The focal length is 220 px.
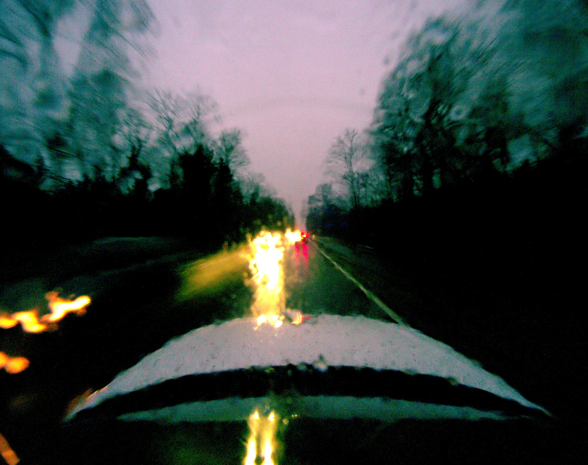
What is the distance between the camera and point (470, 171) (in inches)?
533

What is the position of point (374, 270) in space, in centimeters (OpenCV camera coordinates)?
(317, 159, 915)

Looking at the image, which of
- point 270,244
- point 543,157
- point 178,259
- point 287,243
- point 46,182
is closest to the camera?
point 178,259

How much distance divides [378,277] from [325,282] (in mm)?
2319

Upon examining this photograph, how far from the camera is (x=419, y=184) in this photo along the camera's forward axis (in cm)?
1645

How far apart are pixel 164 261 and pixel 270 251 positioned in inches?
803

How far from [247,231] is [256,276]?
41.9 m

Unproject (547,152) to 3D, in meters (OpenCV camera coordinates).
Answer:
(9.78, -3.03, 8.63)

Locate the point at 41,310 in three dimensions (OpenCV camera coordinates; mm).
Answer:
(-3733, 1133, 3196)

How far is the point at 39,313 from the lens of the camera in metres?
3.14

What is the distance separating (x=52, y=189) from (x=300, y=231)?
2211 cm

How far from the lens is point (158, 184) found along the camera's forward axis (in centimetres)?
2364

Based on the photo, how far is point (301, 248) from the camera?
28814 mm

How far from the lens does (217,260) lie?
43.5 ft

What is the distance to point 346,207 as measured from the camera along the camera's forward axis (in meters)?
40.3

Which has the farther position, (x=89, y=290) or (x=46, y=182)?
(x=46, y=182)

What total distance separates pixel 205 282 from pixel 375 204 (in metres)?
21.6

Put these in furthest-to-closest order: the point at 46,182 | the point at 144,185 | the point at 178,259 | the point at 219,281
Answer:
the point at 144,185, the point at 46,182, the point at 219,281, the point at 178,259

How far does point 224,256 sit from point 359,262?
1060 centimetres

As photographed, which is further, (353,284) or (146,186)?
(146,186)

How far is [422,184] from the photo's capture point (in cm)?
1727

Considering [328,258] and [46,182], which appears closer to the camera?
[328,258]

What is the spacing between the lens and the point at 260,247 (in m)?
24.8
